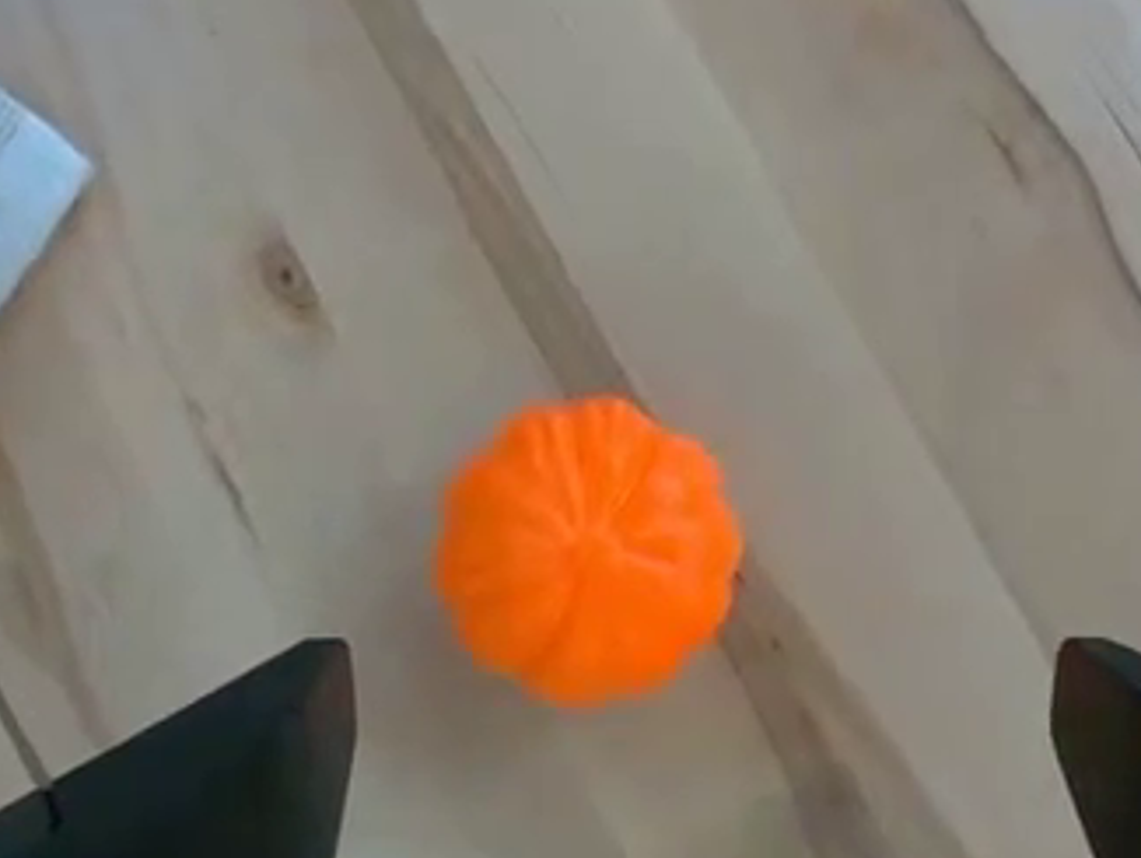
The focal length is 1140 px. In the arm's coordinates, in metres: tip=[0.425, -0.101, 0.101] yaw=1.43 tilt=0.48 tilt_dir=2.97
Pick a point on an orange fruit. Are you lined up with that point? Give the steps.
Orange fruit: pixel (586, 551)
Where the gripper would land: (688, 663)
Offset right in the picture ≈ -0.017 m
Offset up in the picture ≈ 0.018 m
Picture right, in the arm's axes = (cos(yaw), sin(yaw)) = (cos(1.43), sin(1.43)) = (0.140, 0.990)
Picture up, in the arm's axes = (-sin(yaw), cos(yaw)) = (-0.990, 0.140)
Move = offset right × picture right + offset up × picture up = -0.017 × (0.140, 0.990) + 0.018 × (-0.990, 0.140) = (-0.020, -0.014) m
Target = tip + move = (0.425, -0.101) + (-0.020, -0.014) = (0.405, -0.115) m
Length of the move = √((-0.020)² + (-0.014)²) = 0.024 m
Lined up (within 0.02 m)? 0.024 ≥ 0.02, so no
